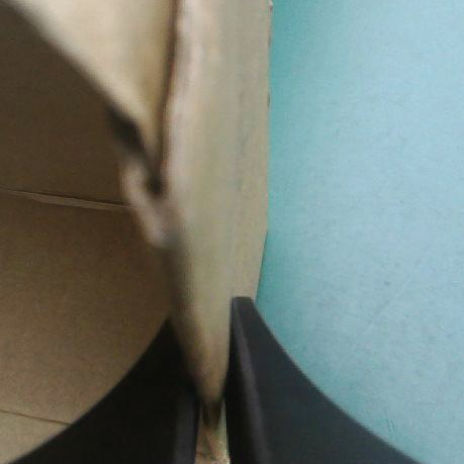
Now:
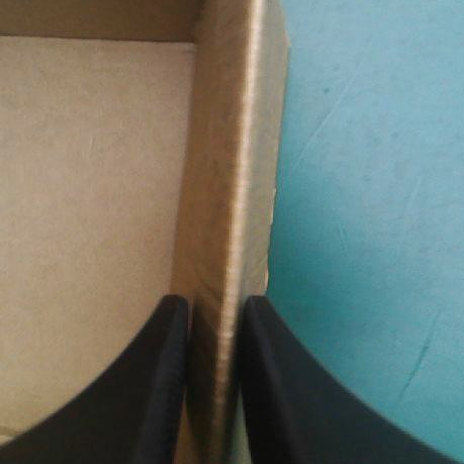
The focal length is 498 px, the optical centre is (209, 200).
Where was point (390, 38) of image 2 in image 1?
[444, 252]
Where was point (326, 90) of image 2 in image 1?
[384, 286]
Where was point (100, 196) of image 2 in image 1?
hidden
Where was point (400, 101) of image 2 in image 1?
[453, 308]
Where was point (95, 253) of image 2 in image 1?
hidden
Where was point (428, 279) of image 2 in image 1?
out of view
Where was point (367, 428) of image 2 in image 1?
on the gripper
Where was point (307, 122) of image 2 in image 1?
[366, 312]
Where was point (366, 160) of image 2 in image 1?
[420, 357]
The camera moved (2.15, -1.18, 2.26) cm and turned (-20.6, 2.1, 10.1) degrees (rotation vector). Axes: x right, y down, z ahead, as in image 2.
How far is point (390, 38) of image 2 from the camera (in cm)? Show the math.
In image 1: (444, 252)
Lens distortion: small
With the camera's turn undone = (444, 252) rotated by (20.6, -2.1, -10.1) degrees = (421, 29)
Parallax in x = 421 - 390 = 31 px
Pixels from centre = 421 - 209 = 212 px
Depth = (focal length × move right - pixels from centre × move ahead) / parallax = (498 × 2.15 - 212 × 2.26) / 31 = (1070.7 - 479.12) / 31 = 591.58 / 31 = 19.1 cm
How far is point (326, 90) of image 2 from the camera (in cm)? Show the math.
In image 1: (384, 286)
Lens distortion: small
With the camera's turn undone = (384, 286) rotated by (20.6, -2.1, -10.1) degrees = (362, 75)
Parallax in x = 362 - 326 = 36 px
Pixels from centre = 362 - 209 = 153 px
Depth = (focal length × move right - pixels from centre × move ahead) / parallax = (498 × 2.15 - 153 × 2.26) / 36 = (1070.7 - 345.78) / 36 = 724.92 / 36 = 20.1 cm
